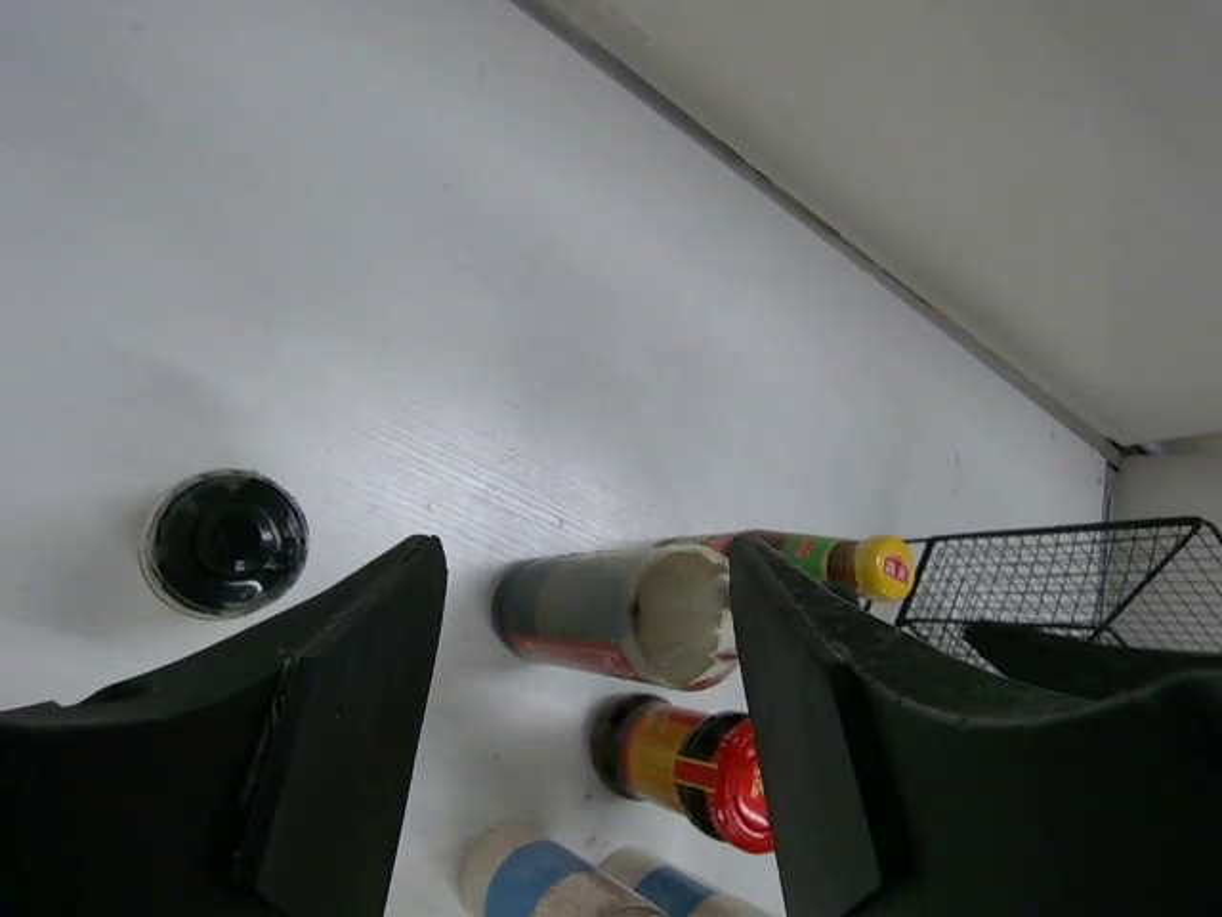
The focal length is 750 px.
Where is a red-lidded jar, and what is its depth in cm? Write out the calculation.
Position in the image: (680, 759)
Edge pixels: (673, 808), (713, 716)
Size in the image = sqrt((713 - 673)^2 + (808 - 716)^2) = 100 px
Actual size: about 5.4 cm
Depth = focal length * actual size / size in the image = 750 * 5.4 / 100 = 40.5 cm
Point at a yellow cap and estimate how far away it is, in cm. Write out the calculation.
Position in the image: (884, 568)
Edge pixels: (884, 535), (884, 600)
Size in the image = 600 - 535 = 65 px
Actual size: about 3.2 cm
Depth = focal length * actual size / size in the image = 750 * 3.2 / 65 = 36.9 cm
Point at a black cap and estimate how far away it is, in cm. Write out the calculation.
Position in the image: (226, 543)
Edge pixels: (224, 470), (224, 618)
Size in the image = 618 - 470 = 148 px
Actual size: about 5.8 cm
Depth = focal length * actual size / size in the image = 750 * 5.8 / 148 = 29.4 cm
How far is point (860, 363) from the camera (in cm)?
66.2
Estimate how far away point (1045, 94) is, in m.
0.505
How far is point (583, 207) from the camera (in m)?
0.531
